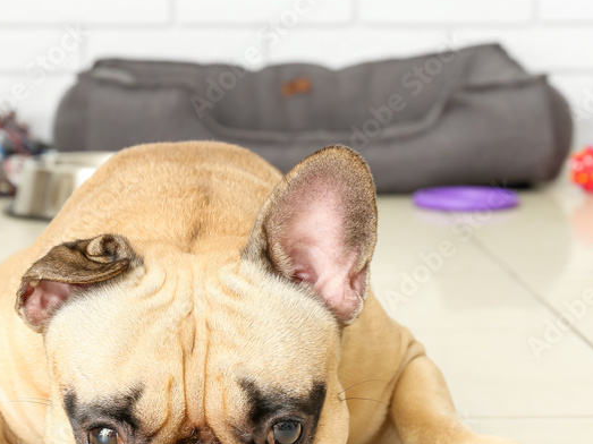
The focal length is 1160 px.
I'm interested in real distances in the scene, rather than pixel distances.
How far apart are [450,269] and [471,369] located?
1.14 m

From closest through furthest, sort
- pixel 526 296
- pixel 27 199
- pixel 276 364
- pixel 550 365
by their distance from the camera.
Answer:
1. pixel 276 364
2. pixel 550 365
3. pixel 526 296
4. pixel 27 199

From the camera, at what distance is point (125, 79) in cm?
552

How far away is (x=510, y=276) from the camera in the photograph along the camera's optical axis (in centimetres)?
397

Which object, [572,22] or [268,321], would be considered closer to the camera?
[268,321]

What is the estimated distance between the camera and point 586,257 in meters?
4.23

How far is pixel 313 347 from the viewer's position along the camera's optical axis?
1.89 metres

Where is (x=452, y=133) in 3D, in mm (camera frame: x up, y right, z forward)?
(408, 718, 5321)

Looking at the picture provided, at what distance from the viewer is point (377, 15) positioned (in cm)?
645

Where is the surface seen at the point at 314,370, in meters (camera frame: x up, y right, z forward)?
(-0.24, 0.03, 1.86)

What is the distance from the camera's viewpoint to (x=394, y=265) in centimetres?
409

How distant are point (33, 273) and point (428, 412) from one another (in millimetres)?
897

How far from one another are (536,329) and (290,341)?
164cm

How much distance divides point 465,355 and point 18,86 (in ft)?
13.2

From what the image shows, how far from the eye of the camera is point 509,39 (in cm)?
651

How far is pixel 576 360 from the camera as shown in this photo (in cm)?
303

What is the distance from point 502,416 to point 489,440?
0.44 metres

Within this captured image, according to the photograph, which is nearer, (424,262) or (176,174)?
(176,174)

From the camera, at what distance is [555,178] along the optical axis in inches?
224

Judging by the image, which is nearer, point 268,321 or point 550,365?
point 268,321

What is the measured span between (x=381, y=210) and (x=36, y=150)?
193cm

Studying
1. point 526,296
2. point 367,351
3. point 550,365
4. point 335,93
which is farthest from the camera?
point 335,93

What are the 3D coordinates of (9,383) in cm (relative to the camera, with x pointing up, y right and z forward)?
(-31, -55, 223)
